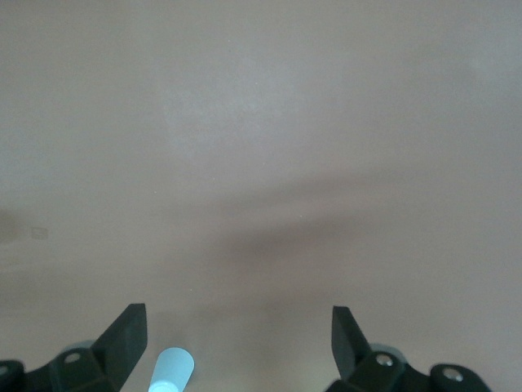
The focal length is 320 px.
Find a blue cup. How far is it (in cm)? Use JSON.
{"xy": [171, 368], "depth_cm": 57.8}
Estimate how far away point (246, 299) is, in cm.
61.5
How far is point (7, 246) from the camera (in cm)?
59.5
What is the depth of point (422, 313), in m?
0.621
